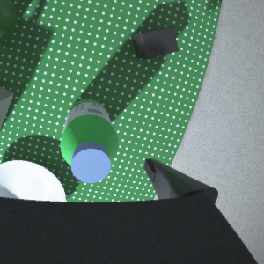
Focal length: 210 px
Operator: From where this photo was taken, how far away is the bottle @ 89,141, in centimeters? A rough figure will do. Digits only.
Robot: 16
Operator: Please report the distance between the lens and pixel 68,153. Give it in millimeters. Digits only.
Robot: 172
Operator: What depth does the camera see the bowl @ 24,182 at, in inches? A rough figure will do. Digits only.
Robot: 11
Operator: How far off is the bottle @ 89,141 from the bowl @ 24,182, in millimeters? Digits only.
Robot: 176
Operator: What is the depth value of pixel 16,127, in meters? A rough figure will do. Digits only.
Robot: 0.25
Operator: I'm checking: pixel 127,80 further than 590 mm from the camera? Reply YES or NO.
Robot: NO
